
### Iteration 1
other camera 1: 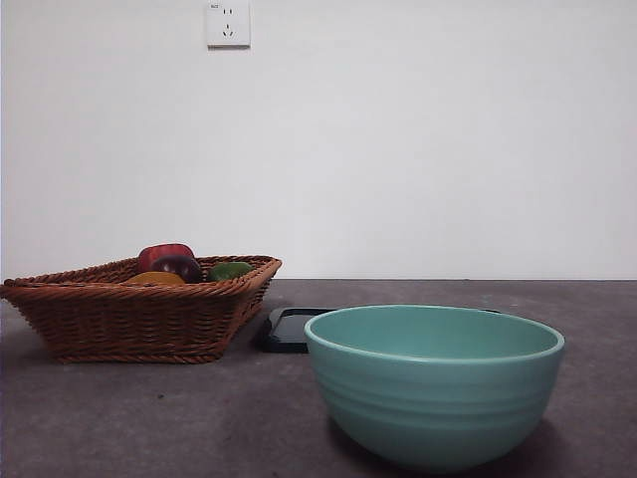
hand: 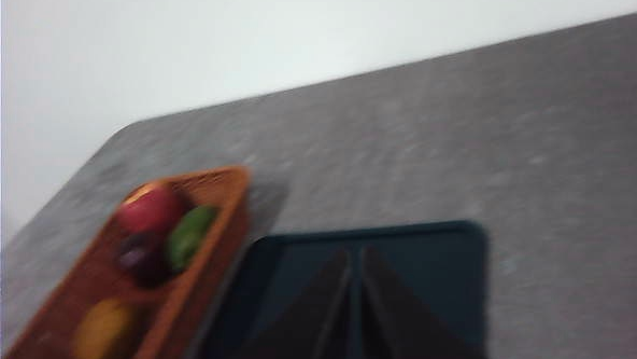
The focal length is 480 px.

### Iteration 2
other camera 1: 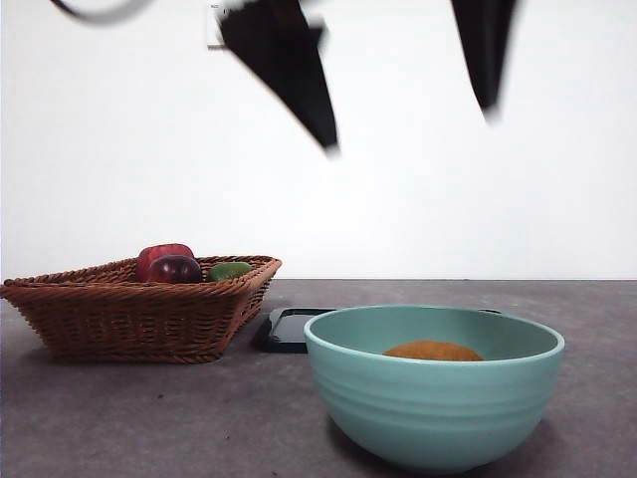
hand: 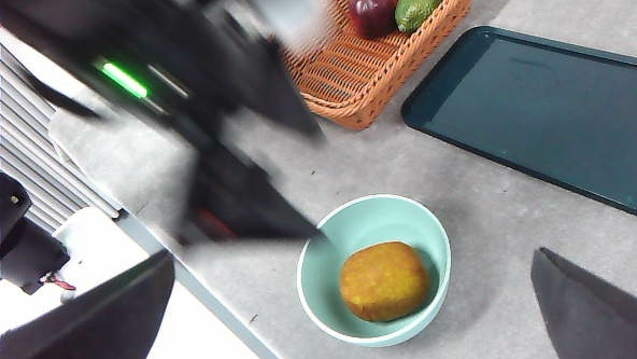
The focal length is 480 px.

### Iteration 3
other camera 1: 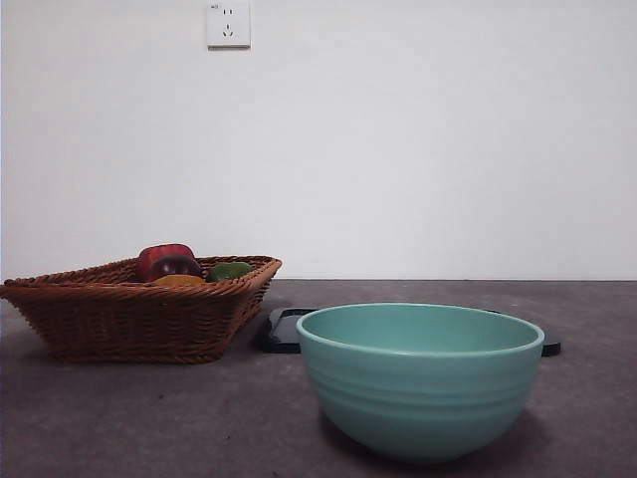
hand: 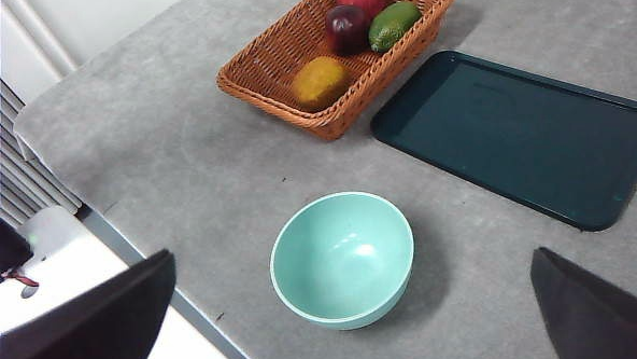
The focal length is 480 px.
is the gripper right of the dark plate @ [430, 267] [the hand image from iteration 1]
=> no
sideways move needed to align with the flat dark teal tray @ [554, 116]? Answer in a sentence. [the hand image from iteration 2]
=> The lateral shift required before the jaws line up with the flat dark teal tray @ [554, 116] is 190 mm to the right.
